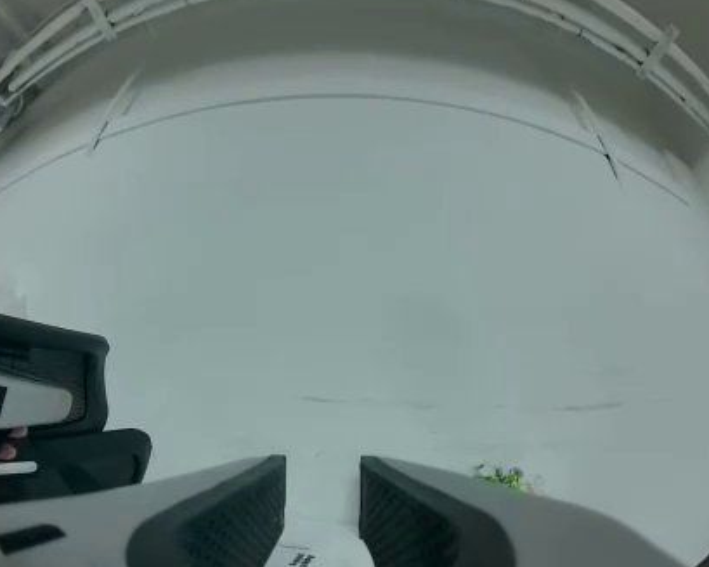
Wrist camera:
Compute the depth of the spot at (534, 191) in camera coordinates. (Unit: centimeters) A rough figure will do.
The spot at (534, 191) sits about 86 cm away.
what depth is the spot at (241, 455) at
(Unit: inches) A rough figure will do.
The spot at (241, 455) sits about 20 in away.
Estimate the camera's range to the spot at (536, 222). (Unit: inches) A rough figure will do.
Approximately 32 in.
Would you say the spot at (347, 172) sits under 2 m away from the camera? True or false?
True.
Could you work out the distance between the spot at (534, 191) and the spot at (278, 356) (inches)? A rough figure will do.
That's roughly 40 in.
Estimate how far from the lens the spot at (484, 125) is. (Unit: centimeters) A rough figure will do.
Around 97 cm.
